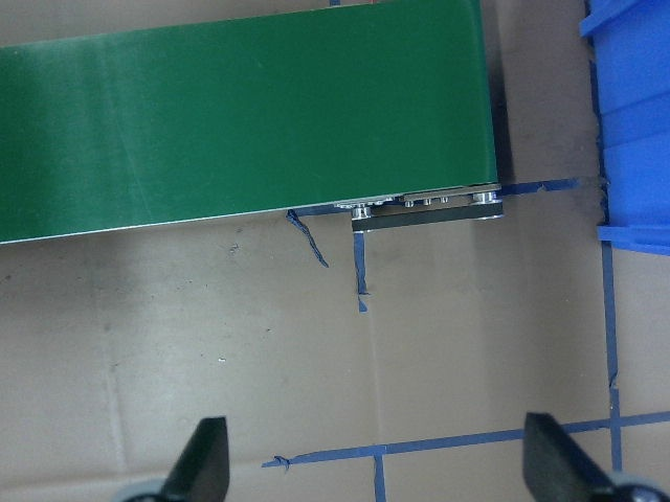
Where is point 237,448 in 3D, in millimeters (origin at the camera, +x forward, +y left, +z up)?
(470, 97, -191)

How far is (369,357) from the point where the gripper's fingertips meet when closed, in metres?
0.311

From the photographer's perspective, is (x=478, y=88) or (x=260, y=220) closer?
(x=478, y=88)

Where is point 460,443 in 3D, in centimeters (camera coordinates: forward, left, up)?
(47.6, -12.0, -18.9)

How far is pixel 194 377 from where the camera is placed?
46.4cm

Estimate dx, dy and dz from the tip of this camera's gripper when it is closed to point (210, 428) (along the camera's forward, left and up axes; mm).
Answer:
(-24, 47, 8)

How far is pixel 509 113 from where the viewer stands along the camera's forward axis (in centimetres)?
45.5

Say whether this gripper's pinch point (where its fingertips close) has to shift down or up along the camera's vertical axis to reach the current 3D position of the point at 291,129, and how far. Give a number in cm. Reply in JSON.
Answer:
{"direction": "up", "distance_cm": 15.3}

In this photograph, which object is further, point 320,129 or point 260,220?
point 260,220

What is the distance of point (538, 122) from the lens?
1.498ft

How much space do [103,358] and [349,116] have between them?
1.049ft

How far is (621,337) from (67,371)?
1.750 ft

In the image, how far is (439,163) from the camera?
385 mm

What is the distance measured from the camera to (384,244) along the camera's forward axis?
461mm

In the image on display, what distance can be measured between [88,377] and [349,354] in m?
0.248

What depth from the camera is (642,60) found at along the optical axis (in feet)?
1.263

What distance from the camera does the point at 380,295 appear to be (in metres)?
0.464

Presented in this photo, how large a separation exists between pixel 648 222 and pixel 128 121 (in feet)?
1.402

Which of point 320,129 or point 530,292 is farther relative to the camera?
point 530,292

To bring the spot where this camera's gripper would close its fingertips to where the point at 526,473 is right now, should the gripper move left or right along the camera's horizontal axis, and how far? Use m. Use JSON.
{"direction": "right", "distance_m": 0.045}

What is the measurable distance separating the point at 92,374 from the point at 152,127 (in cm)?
24.6

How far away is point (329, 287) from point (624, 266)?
0.285 metres

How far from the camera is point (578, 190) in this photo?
46.2cm

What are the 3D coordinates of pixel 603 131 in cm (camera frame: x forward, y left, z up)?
(45.3, -24.8, 11.2)

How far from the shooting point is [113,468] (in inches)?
18.42
